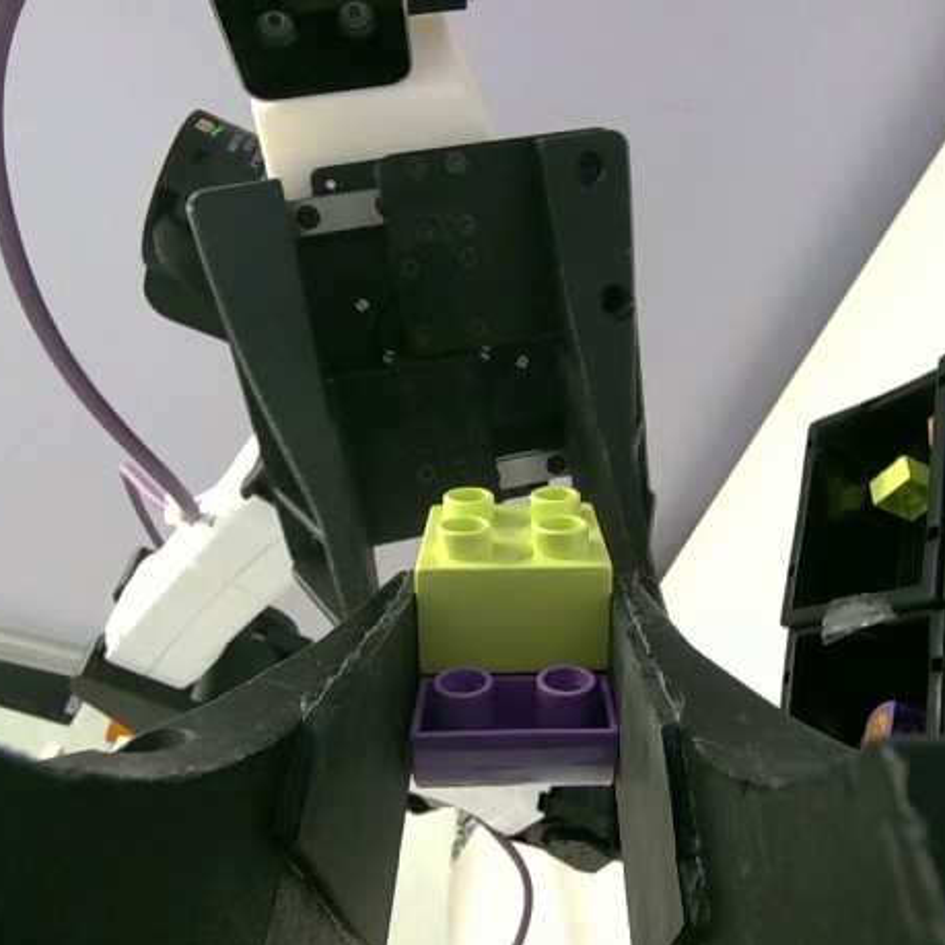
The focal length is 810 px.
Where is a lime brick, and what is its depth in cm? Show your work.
Position in the image: (515, 577)
Edges: (416, 579), (610, 579)
Span in the image = 610 − 416 = 194 px
Physical span ≈ 3.2 cm
Distance from the camera = focal length × physical span / span in the image = 810 × 3.2 / 194 = 13.4 cm
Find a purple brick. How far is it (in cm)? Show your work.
Position in the image: (556, 736)
Edges: (514, 676), (514, 783)
Span in the image = 783 − 676 = 107 px
Physical span ≈ 1.7 cm
Distance from the camera = focal length × physical span / span in the image = 810 × 1.7 / 107 = 12.9 cm
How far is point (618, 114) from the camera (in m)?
0.642
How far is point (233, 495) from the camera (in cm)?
36.3
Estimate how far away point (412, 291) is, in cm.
20.1
